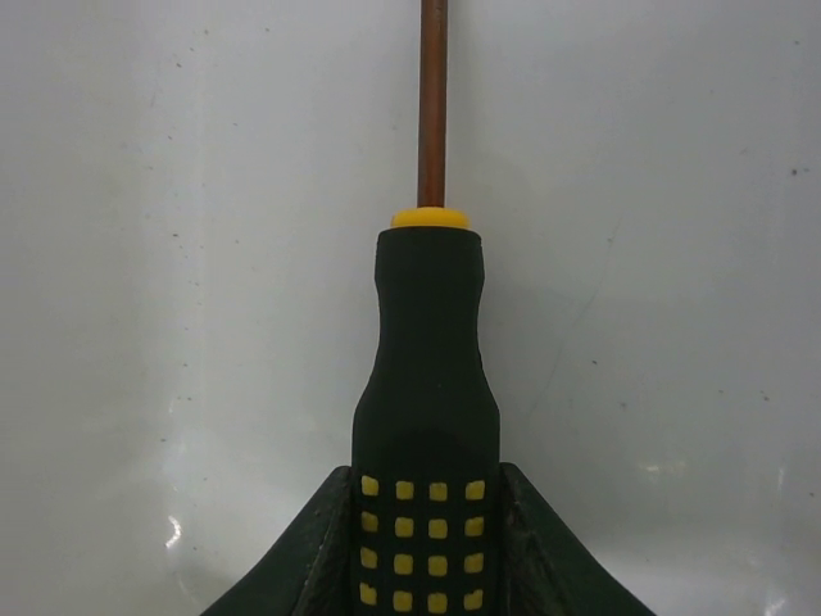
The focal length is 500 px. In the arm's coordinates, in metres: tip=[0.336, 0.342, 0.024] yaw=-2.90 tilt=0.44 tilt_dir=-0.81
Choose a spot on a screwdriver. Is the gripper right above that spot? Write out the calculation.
Screwdriver: at (426, 386)
Where the gripper would land: (426, 492)
Error right in the picture ≈ 0.004 m
Error up in the picture ≈ 0.025 m
Picture right, in the arm's axes = (cos(yaw), sin(yaw)) = (cos(-2.90), sin(-2.90)) = (-0.971, -0.239)
Picture up, in the arm's axes = (-sin(yaw), cos(yaw)) = (0.239, -0.971)
Move = error right × picture right + error up × picture up = 0.004 × (-0.971, -0.239) + 0.025 × (0.239, -0.971) = (0.002, -0.025) m
Target = tip + move = (0.336, 0.342) + (0.002, -0.025) = (0.338, 0.317) m
Length of the move = √(0.002² + (-0.025)²) = 0.025 m
Lined up (within 0.02 m)? 0.025 ≥ 0.02, so no
